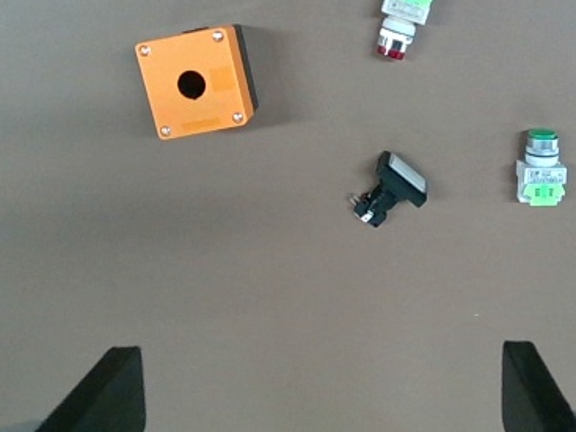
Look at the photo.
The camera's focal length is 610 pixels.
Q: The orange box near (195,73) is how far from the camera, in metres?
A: 0.475 m.
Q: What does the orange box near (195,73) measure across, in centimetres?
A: 8.0 cm.
